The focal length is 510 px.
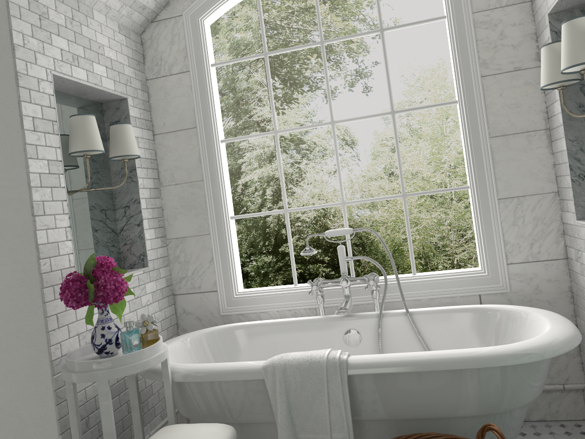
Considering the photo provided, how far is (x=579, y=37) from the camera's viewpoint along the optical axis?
2078 millimetres

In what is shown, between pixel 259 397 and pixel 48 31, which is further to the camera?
pixel 48 31

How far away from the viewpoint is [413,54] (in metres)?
8.03

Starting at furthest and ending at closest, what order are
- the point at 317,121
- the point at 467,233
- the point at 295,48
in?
the point at 317,121 > the point at 467,233 > the point at 295,48

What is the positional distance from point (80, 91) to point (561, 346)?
277 centimetres

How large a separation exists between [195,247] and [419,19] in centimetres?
615

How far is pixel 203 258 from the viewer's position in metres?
3.43

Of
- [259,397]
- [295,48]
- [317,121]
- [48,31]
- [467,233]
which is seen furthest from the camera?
[317,121]

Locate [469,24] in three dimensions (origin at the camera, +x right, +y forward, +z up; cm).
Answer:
(105, 300, 103)

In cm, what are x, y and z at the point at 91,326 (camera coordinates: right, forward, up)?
(-104, 261, -66)

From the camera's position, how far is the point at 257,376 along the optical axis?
218 cm

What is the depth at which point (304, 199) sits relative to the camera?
8.48 metres

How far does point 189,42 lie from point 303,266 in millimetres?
5599

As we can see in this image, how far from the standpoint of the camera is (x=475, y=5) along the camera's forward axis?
3.00m

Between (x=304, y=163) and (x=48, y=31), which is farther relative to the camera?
(x=304, y=163)

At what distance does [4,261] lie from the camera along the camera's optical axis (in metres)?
2.37

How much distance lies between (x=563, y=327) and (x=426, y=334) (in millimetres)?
777

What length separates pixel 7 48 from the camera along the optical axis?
2.35 meters

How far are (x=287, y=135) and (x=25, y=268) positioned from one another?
645cm

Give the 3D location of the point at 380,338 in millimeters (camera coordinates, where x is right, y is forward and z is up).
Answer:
(491, 2832, -782)

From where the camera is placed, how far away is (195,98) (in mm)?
3425

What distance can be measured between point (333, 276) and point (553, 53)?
629 centimetres

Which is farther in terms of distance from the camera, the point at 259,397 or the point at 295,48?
the point at 295,48
